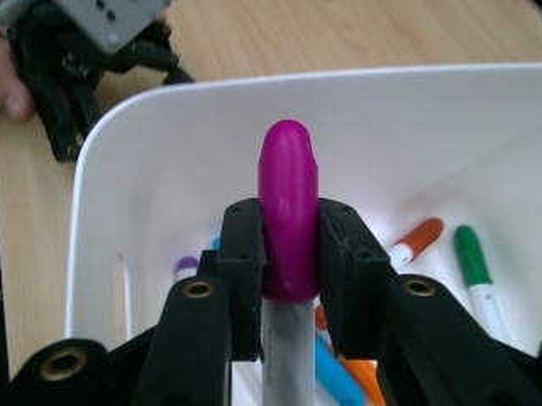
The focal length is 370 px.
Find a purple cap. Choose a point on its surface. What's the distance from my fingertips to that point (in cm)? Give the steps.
Where the fingertips would meet: pixel (286, 224), depth ≈ 11.2 cm
Purple cap: pixel (288, 164), depth ≈ 9.5 cm
Forward = object depth - fingertip depth = 9.5 - 11.2 = -1.7 cm
Right of the fingertips ≈ -0.1 cm
Down from the fingertips ≈ -1.6 cm
Distance = √(forward² + right² + down²) = √((-1.7)² + (-0.1)² + (-1.6)²) = 2.3 cm
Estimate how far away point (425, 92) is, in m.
0.166
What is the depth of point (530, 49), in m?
0.404
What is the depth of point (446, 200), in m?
0.269
